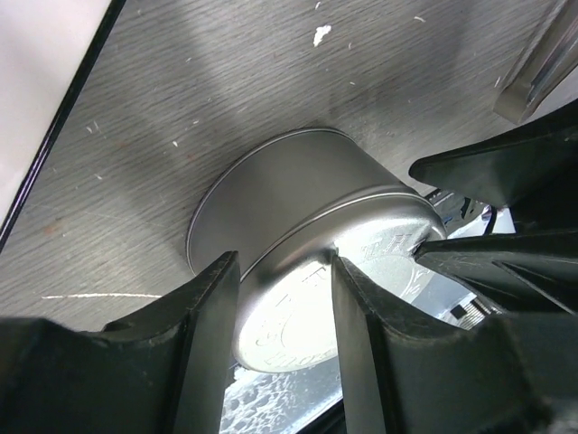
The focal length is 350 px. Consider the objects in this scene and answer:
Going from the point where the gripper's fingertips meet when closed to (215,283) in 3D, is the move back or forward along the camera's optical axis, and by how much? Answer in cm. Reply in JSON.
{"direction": "back", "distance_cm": 4.5}

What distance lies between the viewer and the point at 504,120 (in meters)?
0.321

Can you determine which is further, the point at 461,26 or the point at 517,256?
the point at 461,26

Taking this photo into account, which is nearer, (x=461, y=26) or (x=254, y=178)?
(x=254, y=178)

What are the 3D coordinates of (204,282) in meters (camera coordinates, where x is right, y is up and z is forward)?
(-0.025, -0.019, 0.105)

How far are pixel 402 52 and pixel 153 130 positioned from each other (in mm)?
141

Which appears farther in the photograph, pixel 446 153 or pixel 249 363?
pixel 446 153

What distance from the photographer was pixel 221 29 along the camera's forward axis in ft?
0.447

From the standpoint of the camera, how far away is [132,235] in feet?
0.582

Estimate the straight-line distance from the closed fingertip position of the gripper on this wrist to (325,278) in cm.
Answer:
2.4

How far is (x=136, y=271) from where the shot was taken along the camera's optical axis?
195 millimetres

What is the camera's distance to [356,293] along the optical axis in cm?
9.8

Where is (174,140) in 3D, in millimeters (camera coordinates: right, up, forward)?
(-51, 34, 156)

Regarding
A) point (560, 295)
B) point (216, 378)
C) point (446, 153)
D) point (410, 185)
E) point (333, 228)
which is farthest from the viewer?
point (410, 185)

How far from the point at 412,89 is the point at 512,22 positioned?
87mm

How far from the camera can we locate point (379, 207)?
155 mm

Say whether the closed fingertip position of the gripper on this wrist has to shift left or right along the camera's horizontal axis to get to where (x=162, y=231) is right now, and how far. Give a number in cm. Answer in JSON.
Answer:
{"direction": "left", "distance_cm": 6.4}

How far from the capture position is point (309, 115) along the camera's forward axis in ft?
0.621

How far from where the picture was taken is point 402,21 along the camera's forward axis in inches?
7.15

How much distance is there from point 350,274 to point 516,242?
95mm

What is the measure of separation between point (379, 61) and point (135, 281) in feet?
0.598

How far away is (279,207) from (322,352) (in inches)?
4.13

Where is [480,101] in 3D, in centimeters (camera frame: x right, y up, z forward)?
(15.0, 9.2, 27.7)

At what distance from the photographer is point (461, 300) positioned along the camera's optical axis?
0.771m

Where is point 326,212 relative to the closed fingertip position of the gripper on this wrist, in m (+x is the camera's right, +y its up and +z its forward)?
(0.018, 0.019, 0.001)

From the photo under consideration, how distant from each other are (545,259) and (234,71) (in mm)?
158

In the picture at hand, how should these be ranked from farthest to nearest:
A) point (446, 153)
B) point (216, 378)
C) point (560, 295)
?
point (446, 153) > point (560, 295) > point (216, 378)
